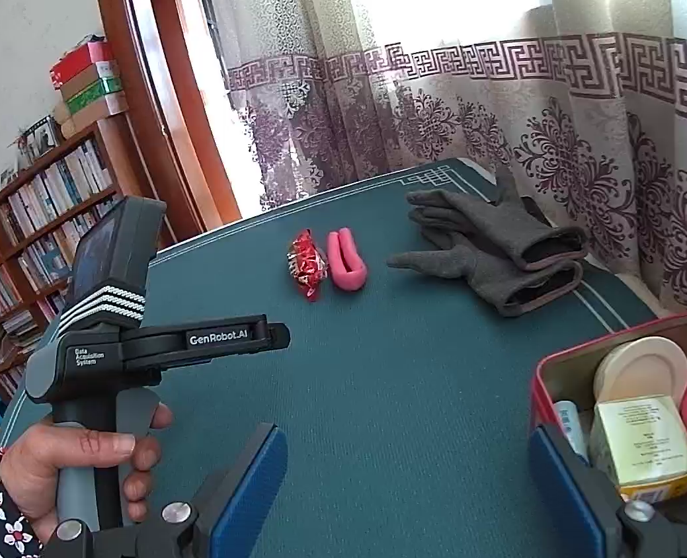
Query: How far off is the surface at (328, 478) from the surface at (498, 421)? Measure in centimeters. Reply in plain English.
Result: Taking depth into account, the surface at (498, 421) and the surface at (328, 478) are 11.6 cm apart.
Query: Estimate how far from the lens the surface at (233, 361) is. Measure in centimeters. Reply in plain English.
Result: Relative to the camera, the surface at (233, 361) sits at a depth of 37.5 cm.
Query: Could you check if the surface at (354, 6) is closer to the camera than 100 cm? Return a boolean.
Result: True
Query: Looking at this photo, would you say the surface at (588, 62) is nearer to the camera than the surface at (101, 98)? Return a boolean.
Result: True
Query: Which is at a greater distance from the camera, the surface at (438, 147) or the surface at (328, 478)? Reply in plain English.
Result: Between the surface at (438, 147) and the surface at (328, 478), the one lying at greater depth is the surface at (438, 147).
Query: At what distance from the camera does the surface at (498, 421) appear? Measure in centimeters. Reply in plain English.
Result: Seen from the camera, the surface at (498, 421) lies at a depth of 23.4 cm.
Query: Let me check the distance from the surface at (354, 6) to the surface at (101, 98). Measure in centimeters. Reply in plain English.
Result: The surface at (101, 98) lies at a distance from the surface at (354, 6) of about 114.0 cm.
